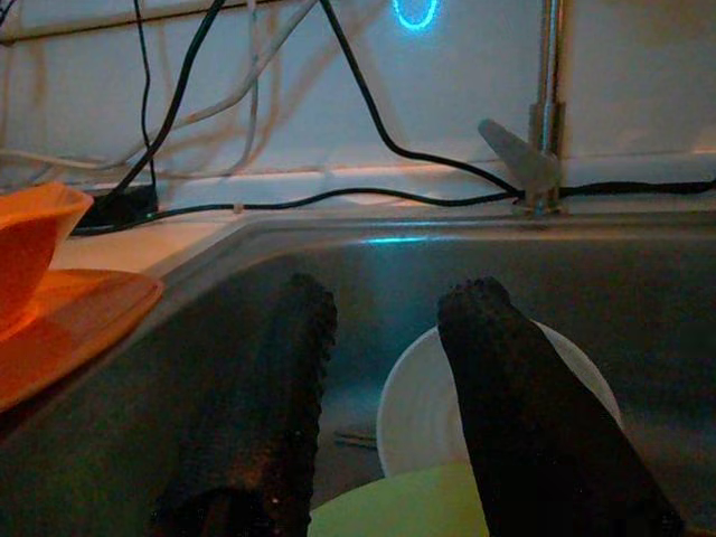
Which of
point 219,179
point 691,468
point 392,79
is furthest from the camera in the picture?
point 219,179

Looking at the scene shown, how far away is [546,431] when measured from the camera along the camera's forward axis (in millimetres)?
60

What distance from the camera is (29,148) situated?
0.541m

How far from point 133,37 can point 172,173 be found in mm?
139

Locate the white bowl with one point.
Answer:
(408, 415)

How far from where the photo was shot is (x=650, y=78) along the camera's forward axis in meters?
0.375

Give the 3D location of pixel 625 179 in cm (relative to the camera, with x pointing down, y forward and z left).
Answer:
(-7.4, 39.7, -23.8)

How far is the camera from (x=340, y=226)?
1.264ft

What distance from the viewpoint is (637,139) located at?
0.395 metres

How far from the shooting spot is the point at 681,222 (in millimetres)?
329

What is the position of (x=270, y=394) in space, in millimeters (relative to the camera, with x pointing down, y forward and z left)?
(19, 65, 13)

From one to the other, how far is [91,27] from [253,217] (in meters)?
0.249

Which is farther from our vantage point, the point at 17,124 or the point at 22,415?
the point at 17,124

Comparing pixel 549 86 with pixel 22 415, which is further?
pixel 549 86

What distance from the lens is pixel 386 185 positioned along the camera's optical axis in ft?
1.471

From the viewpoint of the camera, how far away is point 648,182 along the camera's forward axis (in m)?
0.391

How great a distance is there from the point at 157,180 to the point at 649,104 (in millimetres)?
494

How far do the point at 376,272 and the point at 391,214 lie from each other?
5.3cm
